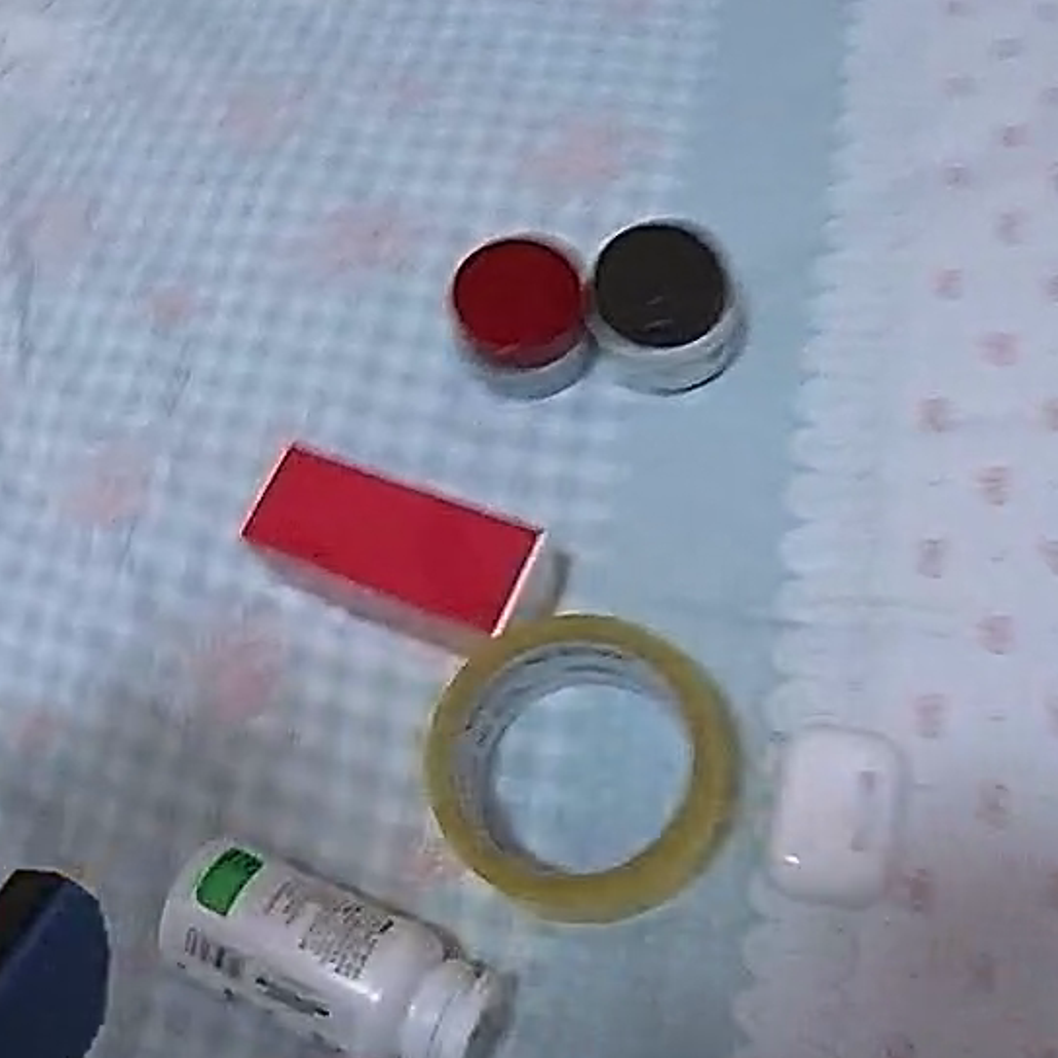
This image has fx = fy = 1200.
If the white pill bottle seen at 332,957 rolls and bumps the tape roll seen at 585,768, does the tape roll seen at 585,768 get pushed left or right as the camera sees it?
Right.
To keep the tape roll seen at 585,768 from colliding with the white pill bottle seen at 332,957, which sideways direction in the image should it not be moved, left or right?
Left.
